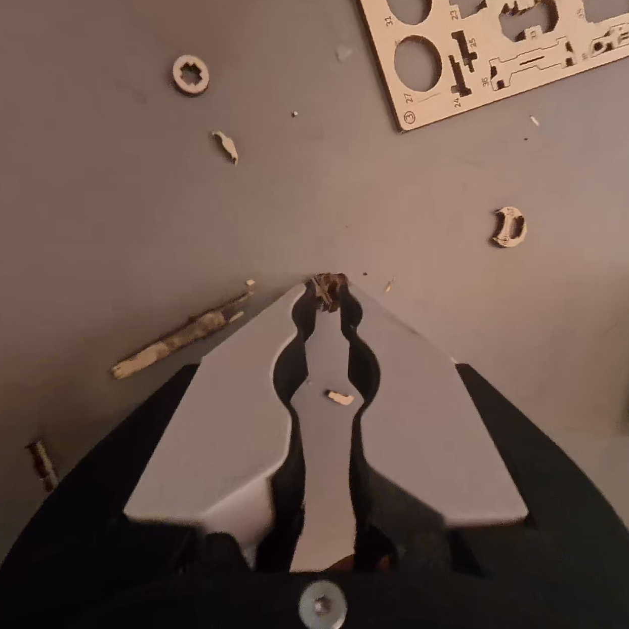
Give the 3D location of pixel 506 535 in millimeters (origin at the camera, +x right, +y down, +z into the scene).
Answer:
(29, 33, 60)

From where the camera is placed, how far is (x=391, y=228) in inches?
6.73

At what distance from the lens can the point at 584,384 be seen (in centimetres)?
19.9

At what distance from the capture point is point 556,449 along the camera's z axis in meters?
0.073

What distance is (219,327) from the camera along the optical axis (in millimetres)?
153

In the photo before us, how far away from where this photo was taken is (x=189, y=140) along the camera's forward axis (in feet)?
0.494

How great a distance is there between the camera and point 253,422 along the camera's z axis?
79mm

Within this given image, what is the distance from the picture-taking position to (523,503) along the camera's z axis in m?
0.064

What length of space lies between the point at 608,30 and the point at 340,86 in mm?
133

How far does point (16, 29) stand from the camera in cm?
13.6

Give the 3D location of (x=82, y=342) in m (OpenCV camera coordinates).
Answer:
(-0.081, 0.010, 0.146)

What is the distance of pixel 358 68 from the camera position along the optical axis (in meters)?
0.163

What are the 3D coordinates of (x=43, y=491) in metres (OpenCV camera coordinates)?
(-0.096, 0.063, 0.146)
